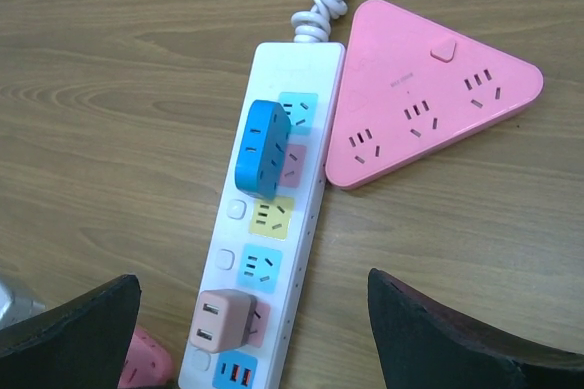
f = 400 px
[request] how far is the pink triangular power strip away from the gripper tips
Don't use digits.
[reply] Twenty centimetres.
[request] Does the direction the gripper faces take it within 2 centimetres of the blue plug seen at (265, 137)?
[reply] No.
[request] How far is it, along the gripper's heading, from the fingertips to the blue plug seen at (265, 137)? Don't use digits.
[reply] Thirteen centimetres.
